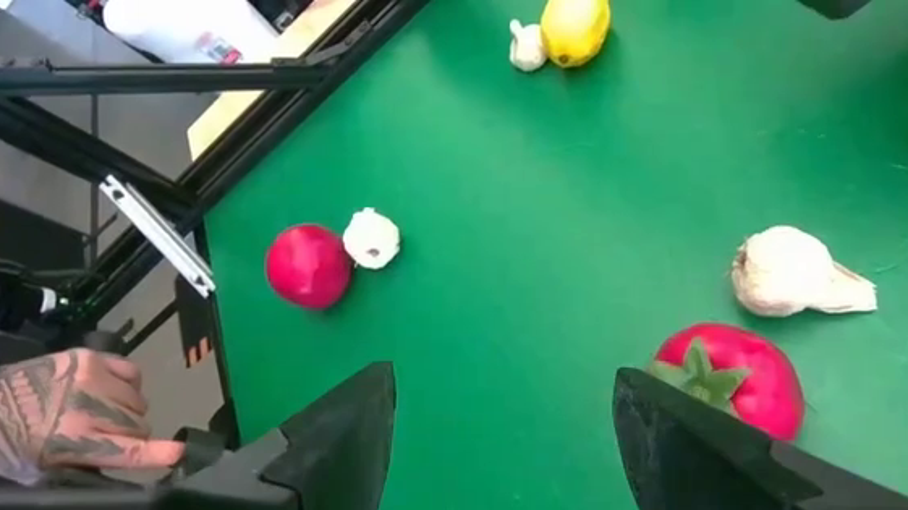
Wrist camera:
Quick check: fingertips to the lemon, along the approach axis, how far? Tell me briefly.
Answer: Still 32.1cm.
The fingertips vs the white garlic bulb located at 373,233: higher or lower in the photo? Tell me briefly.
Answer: In the photo, the fingertips appear lower than the white garlic bulb located at 373,233.
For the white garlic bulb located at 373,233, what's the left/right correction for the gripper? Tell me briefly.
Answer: I'd say 7.8cm left.
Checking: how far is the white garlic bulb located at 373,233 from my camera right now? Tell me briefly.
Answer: Its depth is about 40.9cm.
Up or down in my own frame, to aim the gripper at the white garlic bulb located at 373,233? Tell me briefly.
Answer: The gripper should go down.
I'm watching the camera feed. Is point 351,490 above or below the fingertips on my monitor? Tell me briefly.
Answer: In the picture, point 351,490 is below the fingertips.
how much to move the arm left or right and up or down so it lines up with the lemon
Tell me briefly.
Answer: Jog 7.5cm right and 9.0cm up.
